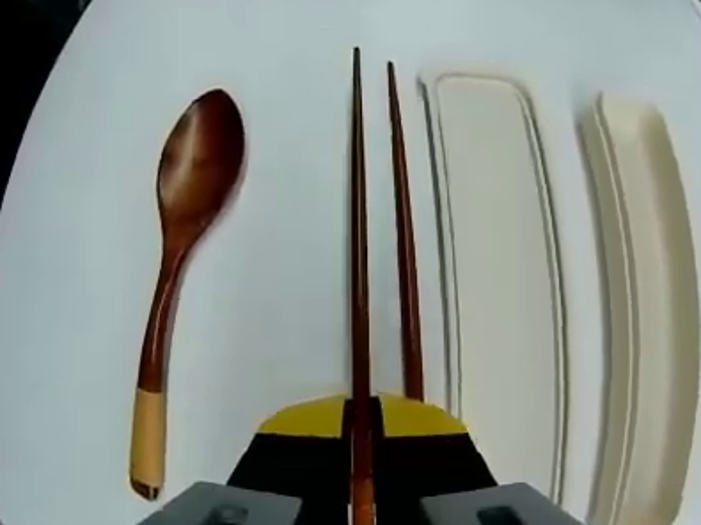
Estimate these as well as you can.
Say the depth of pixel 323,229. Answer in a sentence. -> That's 6.1 inches.
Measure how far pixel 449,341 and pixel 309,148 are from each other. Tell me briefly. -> Roughly 4.0 inches in a straight line.
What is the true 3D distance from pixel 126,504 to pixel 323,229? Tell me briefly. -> approx 6.6 inches
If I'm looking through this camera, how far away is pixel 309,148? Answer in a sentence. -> It's 6.3 inches away.
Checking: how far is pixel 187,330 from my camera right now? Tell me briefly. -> About 5.8 inches from the camera.
